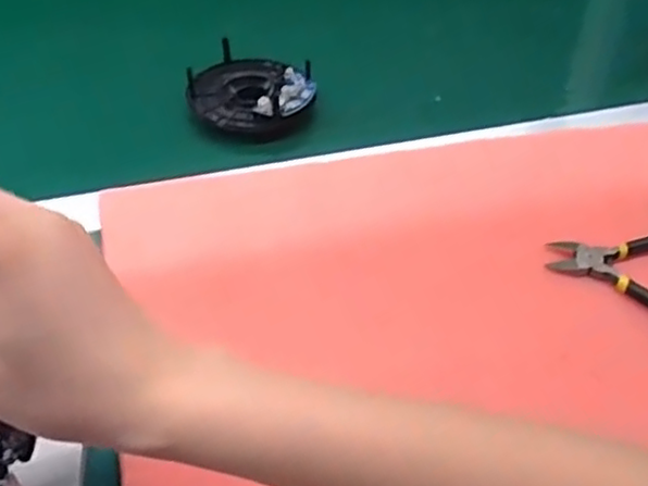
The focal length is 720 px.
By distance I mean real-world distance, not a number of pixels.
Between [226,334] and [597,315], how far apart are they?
0.262m

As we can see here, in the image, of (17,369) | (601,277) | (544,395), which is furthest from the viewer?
(544,395)

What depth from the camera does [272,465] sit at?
0.275 metres

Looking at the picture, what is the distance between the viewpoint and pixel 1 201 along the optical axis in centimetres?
26.5

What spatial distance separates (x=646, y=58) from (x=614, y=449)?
3.081ft

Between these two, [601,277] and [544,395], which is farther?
[544,395]

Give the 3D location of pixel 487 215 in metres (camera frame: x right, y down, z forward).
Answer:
(0.120, -0.020, 0.518)

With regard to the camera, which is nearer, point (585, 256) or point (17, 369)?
point (17, 369)

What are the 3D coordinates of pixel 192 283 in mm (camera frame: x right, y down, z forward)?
(-94, 30, 539)

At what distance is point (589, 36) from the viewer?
1145 millimetres

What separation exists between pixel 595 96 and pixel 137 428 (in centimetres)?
109.4

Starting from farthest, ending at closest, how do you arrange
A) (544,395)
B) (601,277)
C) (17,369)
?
1. (544,395)
2. (601,277)
3. (17,369)

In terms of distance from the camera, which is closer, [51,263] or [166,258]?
[51,263]

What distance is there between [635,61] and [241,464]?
39.78 inches

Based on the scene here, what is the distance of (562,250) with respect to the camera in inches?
19.17

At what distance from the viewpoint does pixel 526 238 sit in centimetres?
50.5

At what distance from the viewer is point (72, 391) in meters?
0.261

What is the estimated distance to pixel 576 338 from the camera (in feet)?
1.600

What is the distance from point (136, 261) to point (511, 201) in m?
0.276

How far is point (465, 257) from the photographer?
50.9cm

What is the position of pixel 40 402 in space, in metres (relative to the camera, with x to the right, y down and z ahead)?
(-0.097, 0.056, 0.259)

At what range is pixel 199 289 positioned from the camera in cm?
53.9

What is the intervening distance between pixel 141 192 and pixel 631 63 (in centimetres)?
85.3
